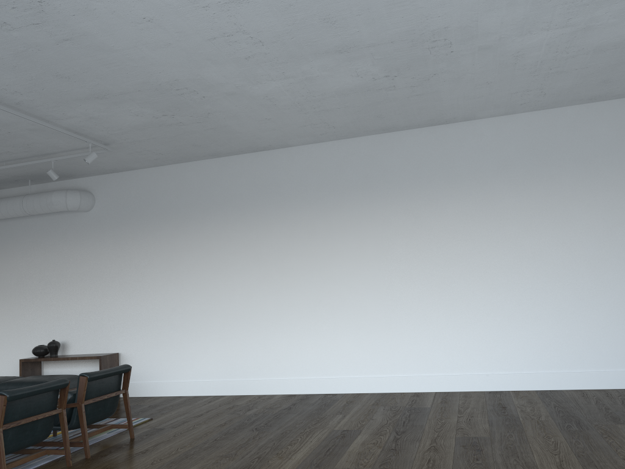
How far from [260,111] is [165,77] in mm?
1262

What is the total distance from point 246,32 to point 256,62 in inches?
20.8

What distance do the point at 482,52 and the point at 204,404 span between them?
499 cm

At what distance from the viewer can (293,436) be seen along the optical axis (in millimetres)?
4783

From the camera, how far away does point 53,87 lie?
4.84 m

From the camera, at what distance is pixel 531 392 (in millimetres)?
6001

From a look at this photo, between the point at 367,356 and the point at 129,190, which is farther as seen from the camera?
the point at 129,190

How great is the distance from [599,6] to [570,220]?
9.10ft

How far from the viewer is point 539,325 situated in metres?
6.18

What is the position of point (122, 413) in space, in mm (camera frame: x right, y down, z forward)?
(-2234, 2112, 6380)

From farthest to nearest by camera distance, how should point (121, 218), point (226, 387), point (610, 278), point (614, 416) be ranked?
point (121, 218), point (226, 387), point (610, 278), point (614, 416)

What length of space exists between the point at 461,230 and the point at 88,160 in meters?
4.43

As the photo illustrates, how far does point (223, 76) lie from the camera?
4840 millimetres

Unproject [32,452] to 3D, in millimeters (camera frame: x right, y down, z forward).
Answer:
(-2289, 1784, 4426)

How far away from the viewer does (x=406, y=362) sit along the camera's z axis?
656 cm

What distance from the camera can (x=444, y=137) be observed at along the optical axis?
6685 millimetres

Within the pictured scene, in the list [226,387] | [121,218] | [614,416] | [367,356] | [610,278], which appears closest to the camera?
[614,416]

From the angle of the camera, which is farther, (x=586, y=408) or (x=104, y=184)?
(x=104, y=184)

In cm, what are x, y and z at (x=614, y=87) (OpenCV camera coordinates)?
(324, -157, 580)

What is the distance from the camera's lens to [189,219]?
24.8 ft

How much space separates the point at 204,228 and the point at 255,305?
130 cm

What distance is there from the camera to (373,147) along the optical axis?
6.93m

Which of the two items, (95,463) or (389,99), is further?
(389,99)
